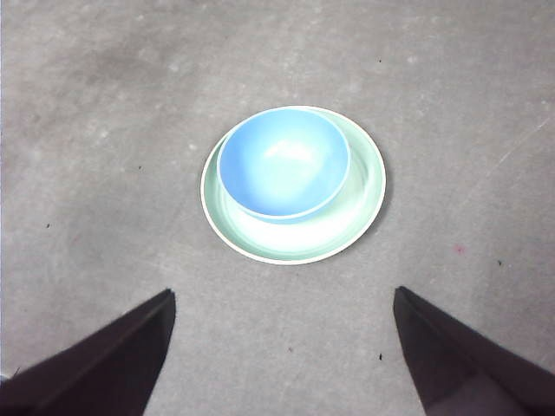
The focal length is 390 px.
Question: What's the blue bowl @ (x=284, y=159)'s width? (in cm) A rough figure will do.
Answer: about 14 cm

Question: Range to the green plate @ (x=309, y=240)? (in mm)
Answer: about 410 mm

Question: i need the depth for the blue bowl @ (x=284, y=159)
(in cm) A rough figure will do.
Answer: about 47 cm

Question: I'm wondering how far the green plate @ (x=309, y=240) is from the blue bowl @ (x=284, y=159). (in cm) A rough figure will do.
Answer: about 11 cm

